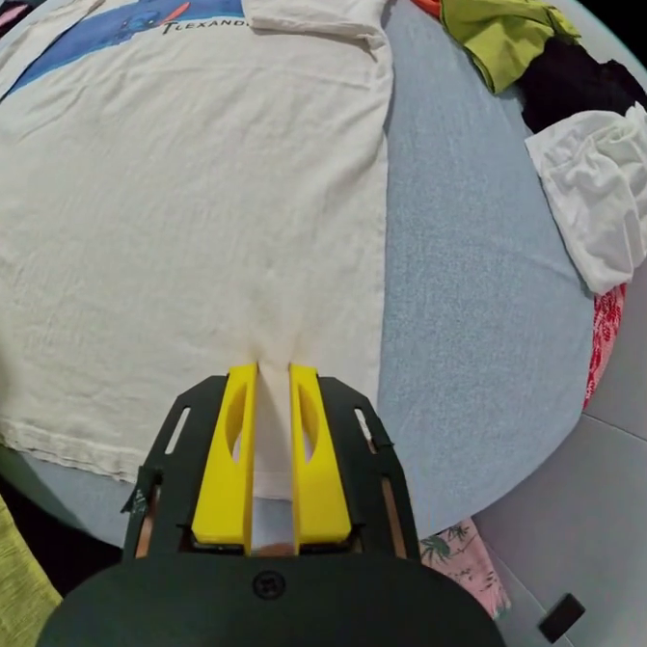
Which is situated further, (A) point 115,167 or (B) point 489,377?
(B) point 489,377

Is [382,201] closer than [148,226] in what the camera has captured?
No

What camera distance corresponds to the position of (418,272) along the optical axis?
0.213 metres

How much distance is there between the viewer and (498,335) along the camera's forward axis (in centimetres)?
23.4

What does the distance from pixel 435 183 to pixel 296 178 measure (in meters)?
0.121

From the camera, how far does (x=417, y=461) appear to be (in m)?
0.216

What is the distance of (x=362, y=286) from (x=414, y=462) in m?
0.158

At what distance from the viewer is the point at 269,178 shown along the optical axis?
185 mm

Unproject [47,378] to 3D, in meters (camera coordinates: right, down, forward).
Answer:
(-0.228, 0.033, 0.143)

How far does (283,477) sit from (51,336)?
22.8 cm

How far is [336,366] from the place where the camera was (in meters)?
0.196

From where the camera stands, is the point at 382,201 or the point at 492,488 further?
the point at 492,488

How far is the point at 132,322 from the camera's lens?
0.163 metres

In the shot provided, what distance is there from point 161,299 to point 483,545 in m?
1.109

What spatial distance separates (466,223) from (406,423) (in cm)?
18.4

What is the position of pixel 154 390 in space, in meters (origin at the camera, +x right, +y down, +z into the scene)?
(-0.123, 0.046, 0.166)

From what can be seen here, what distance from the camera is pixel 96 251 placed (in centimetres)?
15.6

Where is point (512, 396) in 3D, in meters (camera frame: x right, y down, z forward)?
(0.202, 0.065, 0.241)

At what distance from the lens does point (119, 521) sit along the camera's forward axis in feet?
0.504

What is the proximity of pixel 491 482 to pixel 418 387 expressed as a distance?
16.8cm

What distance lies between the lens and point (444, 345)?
219mm
